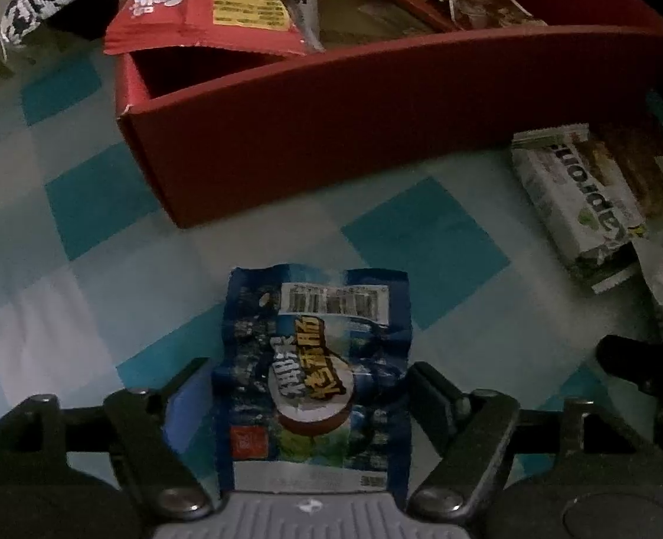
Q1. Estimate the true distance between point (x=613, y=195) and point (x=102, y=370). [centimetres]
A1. 24.7 cm.

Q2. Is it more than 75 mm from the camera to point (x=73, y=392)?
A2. Yes.

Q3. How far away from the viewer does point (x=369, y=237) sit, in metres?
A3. 0.187 m.

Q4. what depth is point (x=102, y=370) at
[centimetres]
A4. 15.7 cm.

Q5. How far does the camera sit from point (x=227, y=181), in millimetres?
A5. 164 mm.

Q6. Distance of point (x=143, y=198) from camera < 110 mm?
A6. No.

